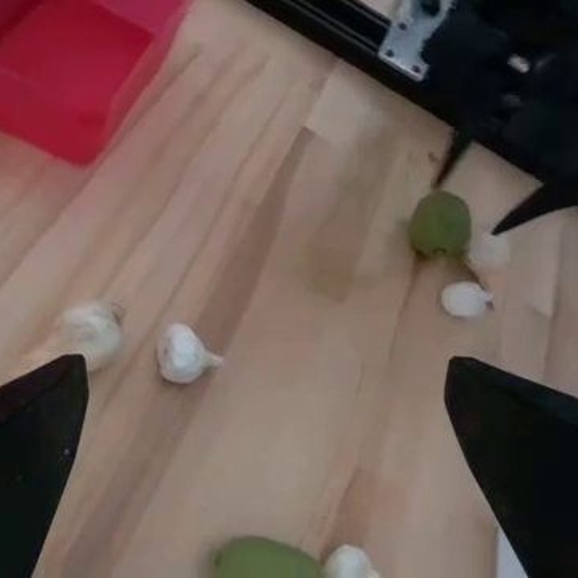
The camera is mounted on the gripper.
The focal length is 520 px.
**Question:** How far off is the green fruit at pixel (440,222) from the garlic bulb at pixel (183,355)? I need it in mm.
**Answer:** 238 millimetres

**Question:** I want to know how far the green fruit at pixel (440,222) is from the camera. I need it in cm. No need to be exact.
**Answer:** 41 centimetres

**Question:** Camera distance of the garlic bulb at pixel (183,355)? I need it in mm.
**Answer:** 310 millimetres

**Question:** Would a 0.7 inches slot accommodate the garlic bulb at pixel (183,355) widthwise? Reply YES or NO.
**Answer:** NO

